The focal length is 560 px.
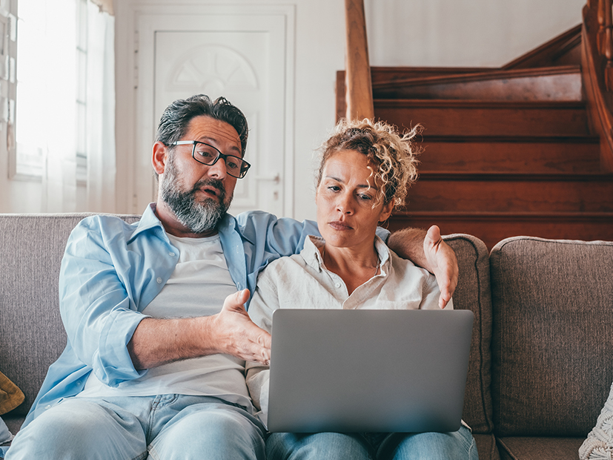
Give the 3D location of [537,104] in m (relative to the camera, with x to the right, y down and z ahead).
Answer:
(1.28, -0.69, 3.10)

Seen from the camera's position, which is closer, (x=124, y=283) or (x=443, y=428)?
(x=443, y=428)

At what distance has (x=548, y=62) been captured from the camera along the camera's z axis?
3.95 metres

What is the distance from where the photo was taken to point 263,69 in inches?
161

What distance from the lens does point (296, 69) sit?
13.5 ft

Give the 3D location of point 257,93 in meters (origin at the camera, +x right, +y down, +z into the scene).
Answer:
(-0.36, -1.00, 4.09)

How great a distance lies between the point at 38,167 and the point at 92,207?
51 centimetres

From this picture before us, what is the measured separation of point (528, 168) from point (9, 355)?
8.44 ft

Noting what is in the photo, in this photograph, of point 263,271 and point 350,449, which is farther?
point 263,271

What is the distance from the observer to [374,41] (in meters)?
4.22

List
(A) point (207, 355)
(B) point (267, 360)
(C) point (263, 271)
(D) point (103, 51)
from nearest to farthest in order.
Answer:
1. (B) point (267, 360)
2. (A) point (207, 355)
3. (C) point (263, 271)
4. (D) point (103, 51)

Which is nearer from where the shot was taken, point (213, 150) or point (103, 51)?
point (213, 150)

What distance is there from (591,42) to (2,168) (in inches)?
125

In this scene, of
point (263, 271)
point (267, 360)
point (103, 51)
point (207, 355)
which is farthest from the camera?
point (103, 51)

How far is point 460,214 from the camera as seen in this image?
259 centimetres

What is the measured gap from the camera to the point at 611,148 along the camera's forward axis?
2.78m

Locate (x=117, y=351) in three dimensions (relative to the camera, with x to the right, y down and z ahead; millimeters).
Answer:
(-358, 230, 1049)

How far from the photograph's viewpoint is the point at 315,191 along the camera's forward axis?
1.47m

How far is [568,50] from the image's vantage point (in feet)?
11.9

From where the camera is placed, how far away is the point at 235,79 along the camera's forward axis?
4.08 metres

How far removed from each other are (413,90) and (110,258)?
272cm

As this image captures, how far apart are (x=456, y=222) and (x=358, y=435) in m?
1.76

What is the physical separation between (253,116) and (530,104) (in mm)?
1907
